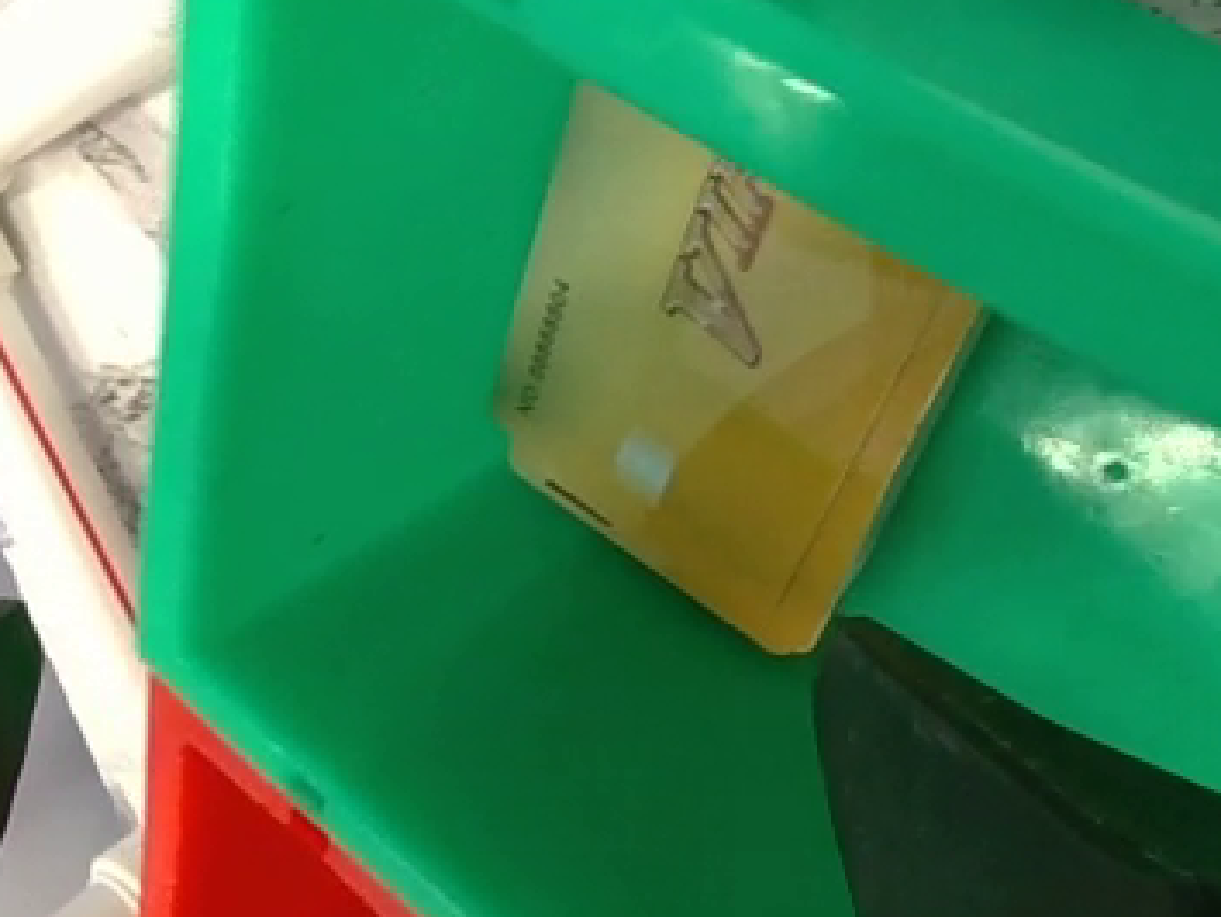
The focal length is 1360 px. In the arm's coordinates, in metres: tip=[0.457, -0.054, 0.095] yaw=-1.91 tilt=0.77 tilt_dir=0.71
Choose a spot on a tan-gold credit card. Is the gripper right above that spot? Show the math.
Tan-gold credit card: pixel (722, 377)
Spot straight below the gripper: (690, 456)
Offset right in the image ≈ 0.004 m
Offset up in the image ≈ 0.013 m
Image right, in the arm's axes = (cos(yaw), sin(yaw)) = (cos(-1.91), sin(-1.91)) = (-0.333, -0.943)
Image up, in the arm's axes = (-sin(yaw), cos(yaw)) = (0.943, -0.333)
Move = offset right × image right + offset up × image up = 0.004 × (-0.333, -0.943) + 0.013 × (0.943, -0.333) = (0.011, -0.008) m
Goal = tip + move = (0.457, -0.054) + (0.011, -0.008) = (0.468, -0.062) m
Length of the move = √(0.011² + (-0.008)²) = 0.014 m
Lined up (within 0.02 m)? 0.014 < 0.02, so yes
